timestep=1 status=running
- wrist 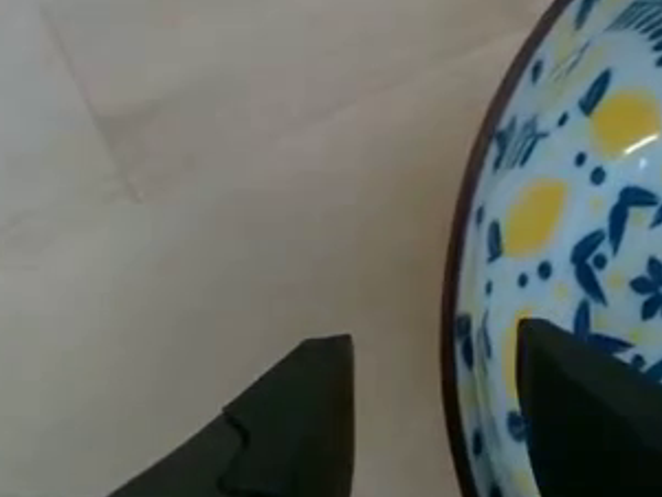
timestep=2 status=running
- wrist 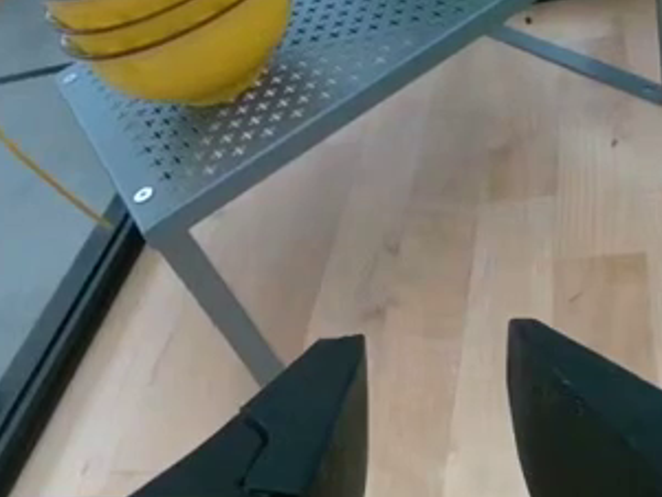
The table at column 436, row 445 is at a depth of three hundred thirty-six millimetres.
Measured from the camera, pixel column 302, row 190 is five hundred eight millimetres away.
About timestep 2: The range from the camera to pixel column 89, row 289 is four hundred ninety-nine millimetres.
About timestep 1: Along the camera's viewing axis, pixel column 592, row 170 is one hundred twenty-one millimetres out.
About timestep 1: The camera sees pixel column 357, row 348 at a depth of one hundred forty-two millimetres.
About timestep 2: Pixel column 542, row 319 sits three hundred sixty-one millimetres from the camera.
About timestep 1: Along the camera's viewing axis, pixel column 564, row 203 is one hundred twenty millimetres out.
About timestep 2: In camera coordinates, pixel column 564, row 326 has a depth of three hundred fifty-three millimetres.
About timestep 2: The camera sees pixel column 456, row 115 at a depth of five hundred two millimetres.
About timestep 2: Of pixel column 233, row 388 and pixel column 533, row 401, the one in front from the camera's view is pixel column 533, row 401.
